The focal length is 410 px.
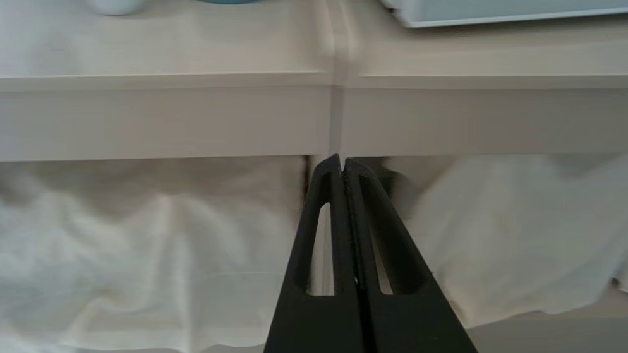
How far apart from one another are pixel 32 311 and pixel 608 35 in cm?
95.2

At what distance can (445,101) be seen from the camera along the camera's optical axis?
0.407 m

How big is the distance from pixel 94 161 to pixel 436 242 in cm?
59.2

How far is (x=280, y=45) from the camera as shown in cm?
42.4

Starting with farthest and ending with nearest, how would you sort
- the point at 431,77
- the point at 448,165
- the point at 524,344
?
the point at 524,344 > the point at 448,165 > the point at 431,77

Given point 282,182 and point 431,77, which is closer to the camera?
point 431,77

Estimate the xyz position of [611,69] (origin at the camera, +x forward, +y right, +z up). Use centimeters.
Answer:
(40.5, 28.9, 10.4)

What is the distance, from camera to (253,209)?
68.5 cm

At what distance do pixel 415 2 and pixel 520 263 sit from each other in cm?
51.5

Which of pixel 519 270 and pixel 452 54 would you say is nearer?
pixel 452 54

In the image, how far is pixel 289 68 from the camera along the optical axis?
386 mm

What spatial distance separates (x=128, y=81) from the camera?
37.9cm

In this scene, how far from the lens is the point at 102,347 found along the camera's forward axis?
0.694 meters

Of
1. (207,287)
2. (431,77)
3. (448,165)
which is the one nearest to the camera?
(431,77)

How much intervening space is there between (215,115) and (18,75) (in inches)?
7.11

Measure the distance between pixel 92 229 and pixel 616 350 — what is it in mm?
1028

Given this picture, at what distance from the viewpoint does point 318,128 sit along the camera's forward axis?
17.10 inches

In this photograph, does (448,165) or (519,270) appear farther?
(519,270)

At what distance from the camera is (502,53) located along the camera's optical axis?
42.4 cm

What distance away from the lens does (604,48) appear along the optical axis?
43.7cm

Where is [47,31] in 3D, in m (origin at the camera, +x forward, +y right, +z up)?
(0.448, -0.293, 0.159)

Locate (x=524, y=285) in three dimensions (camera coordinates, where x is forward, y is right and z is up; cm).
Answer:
(73.4, 37.7, -19.5)

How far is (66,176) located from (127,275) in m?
0.192
